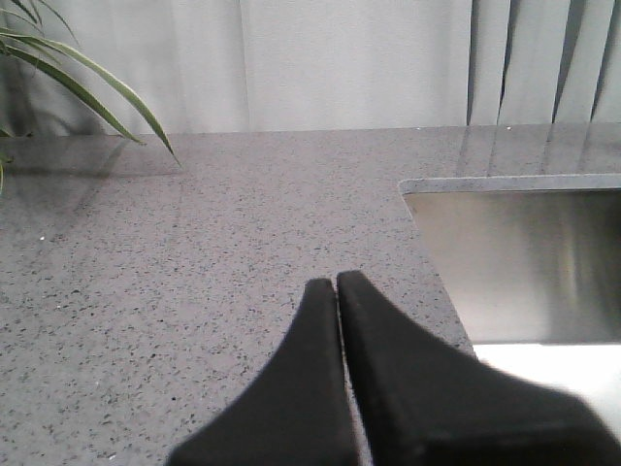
How far into the scene is the point at (235, 278), counting from the camera? [inches] Return JSON. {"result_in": 12.7}
Where along the depth axis is the point at (150, 89), counting from the camera? [inches] Return JSON. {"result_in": 24.8}
Which is the far one, the point at (457, 24) or the point at (294, 304)? Return JSON. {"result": "point at (457, 24)"}
Distance from the point at (150, 89) to the point at (235, 278)? [inches] Return JSON. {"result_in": 15.7}
Which is farther away in this picture, the point at (562, 425) or the point at (422, 78)? Return JSON. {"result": "point at (422, 78)"}
distance from camera to the point at (598, 271)? [inches] Return JSON. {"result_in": 20.1}
